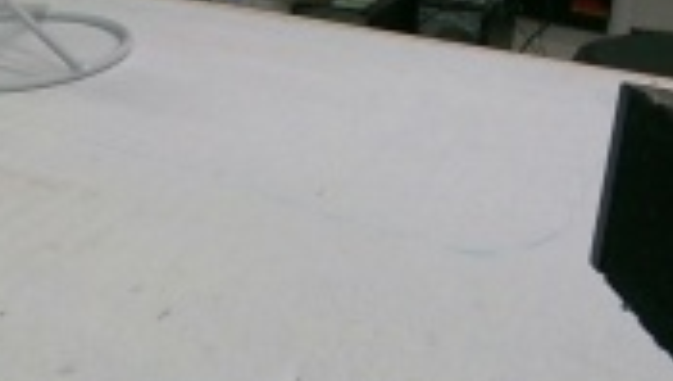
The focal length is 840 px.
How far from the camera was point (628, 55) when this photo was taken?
122.2 cm

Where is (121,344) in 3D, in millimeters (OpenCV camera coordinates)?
(-56, 40, 215)

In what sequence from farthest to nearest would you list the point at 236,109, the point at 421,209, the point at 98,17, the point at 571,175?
1. the point at 98,17
2. the point at 236,109
3. the point at 571,175
4. the point at 421,209

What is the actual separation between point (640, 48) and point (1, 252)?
1159mm

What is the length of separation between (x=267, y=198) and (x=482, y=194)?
0.074 metres

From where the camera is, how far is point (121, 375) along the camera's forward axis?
0.205m

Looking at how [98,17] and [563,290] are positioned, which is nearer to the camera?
[563,290]

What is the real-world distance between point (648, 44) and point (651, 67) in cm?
11.0

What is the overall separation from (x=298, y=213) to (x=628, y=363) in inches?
4.19

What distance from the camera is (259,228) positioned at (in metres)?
0.274

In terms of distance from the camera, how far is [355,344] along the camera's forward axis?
22.5 centimetres

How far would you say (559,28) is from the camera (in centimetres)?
291.1

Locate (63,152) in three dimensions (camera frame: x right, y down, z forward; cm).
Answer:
(-10.7, -1.4, 31.6)

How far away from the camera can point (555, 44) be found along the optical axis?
8.943 ft

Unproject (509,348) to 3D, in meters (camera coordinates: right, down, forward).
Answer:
(0.042, 0.039, 0.230)

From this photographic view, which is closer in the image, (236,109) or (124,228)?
(124,228)

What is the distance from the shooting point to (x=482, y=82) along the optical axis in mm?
413

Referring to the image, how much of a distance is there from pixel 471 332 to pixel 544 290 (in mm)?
32

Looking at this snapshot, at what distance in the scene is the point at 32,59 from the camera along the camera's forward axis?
413 millimetres

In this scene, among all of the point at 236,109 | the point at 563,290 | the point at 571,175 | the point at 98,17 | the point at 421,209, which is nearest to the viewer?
the point at 563,290

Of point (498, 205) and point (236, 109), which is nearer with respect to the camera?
point (498, 205)

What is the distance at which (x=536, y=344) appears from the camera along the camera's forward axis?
23.2 cm

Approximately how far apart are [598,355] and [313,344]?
7.1 cm
